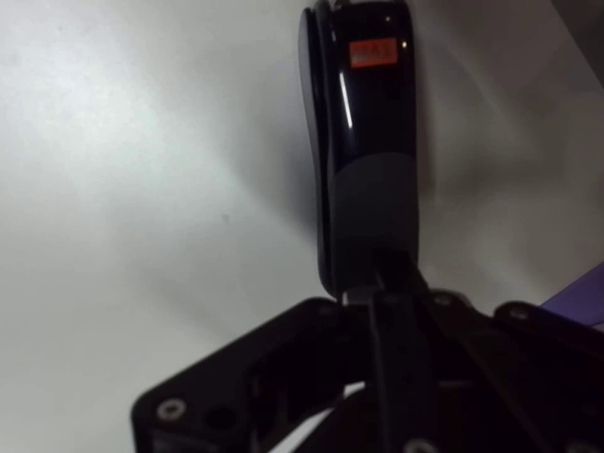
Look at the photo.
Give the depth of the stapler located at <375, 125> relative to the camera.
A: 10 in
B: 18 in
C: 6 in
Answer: C
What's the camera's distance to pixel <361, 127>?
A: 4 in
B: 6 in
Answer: B
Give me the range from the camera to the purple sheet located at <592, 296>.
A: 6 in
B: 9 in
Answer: B
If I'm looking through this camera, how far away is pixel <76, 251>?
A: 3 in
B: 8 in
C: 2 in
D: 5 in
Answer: B
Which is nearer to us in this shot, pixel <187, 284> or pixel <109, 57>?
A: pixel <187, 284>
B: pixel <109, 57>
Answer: B
